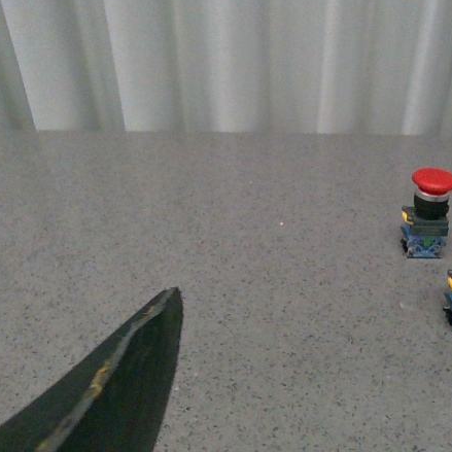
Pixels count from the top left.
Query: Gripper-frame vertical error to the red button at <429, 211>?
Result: 10.7 centimetres down
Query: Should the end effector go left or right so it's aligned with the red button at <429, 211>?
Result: right
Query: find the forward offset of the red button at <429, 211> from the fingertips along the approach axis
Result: 22.7 centimetres
